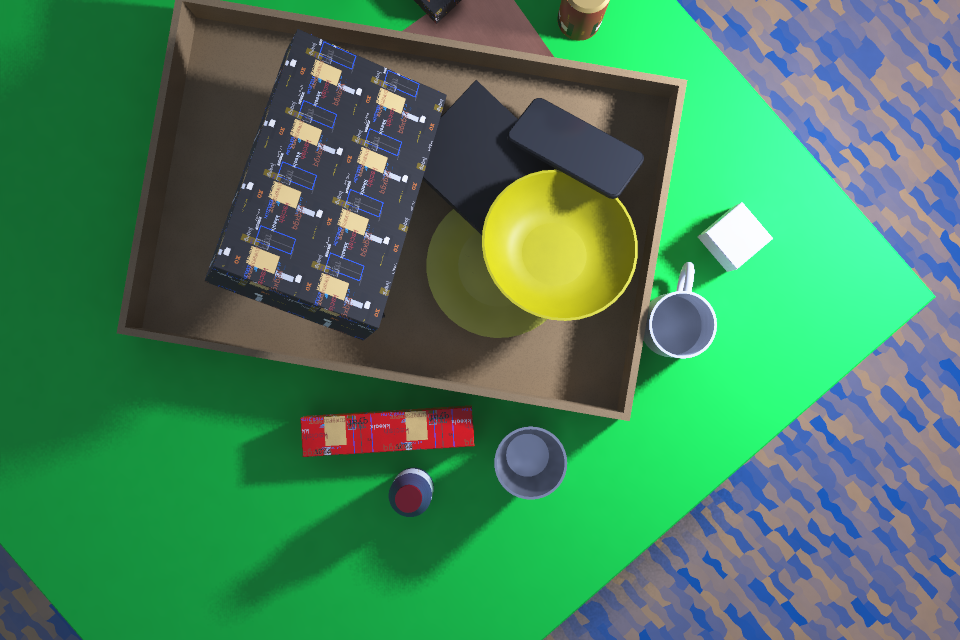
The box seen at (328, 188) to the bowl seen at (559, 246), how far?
29cm.
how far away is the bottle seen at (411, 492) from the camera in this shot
138cm.
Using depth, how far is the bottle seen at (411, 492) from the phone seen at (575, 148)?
44cm.
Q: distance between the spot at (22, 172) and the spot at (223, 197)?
25cm.
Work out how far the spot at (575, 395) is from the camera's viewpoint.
148cm.
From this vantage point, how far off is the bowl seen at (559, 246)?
143cm.
